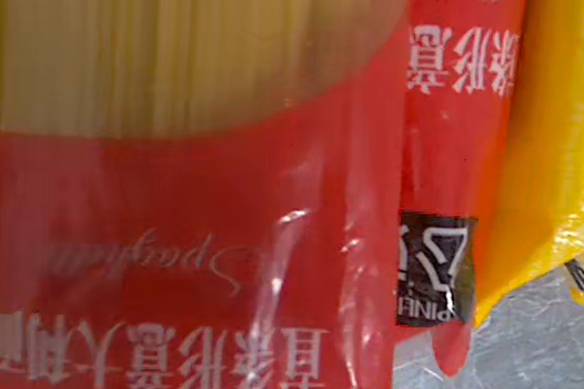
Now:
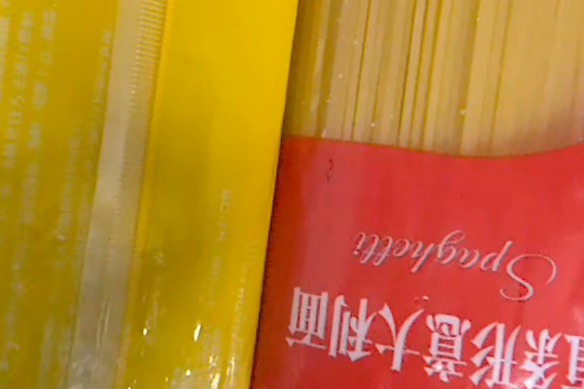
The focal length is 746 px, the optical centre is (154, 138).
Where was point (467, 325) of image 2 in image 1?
[172, 332]
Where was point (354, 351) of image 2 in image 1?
[54, 374]
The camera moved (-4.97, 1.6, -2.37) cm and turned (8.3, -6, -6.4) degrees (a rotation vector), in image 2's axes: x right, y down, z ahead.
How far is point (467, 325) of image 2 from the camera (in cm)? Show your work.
In image 1: (172, 332)
Lens distortion: small, but non-square pixels can throw off triangulation
Depth ≈ 14.8 cm
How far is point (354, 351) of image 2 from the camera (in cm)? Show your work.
In image 1: (54, 374)
Lens distortion: small, but non-square pixels can throw off triangulation
Depth ≈ 15.3 cm
